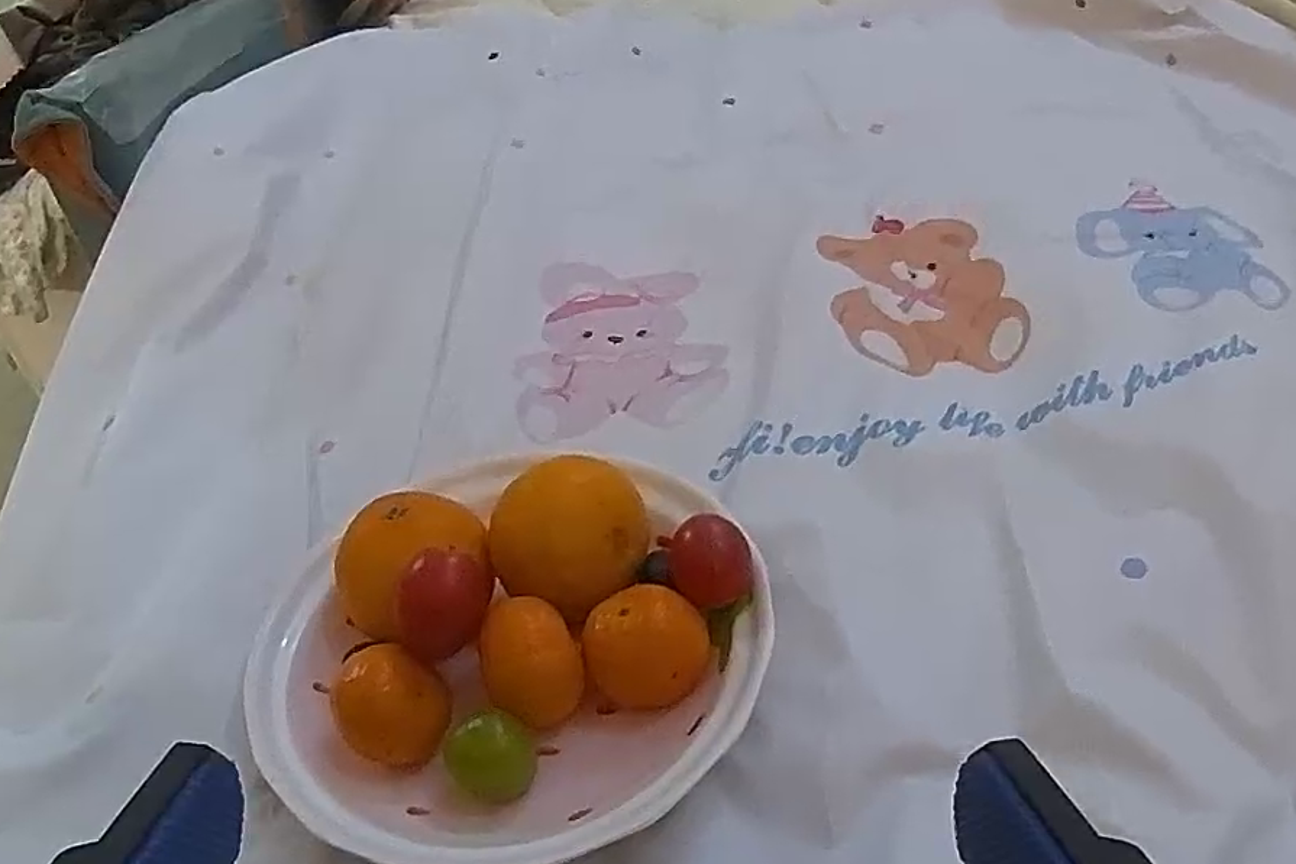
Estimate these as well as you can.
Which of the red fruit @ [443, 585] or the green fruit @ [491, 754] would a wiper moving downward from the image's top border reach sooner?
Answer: the red fruit
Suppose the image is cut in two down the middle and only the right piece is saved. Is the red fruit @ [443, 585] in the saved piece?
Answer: no
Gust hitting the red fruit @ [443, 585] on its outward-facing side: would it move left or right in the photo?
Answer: right
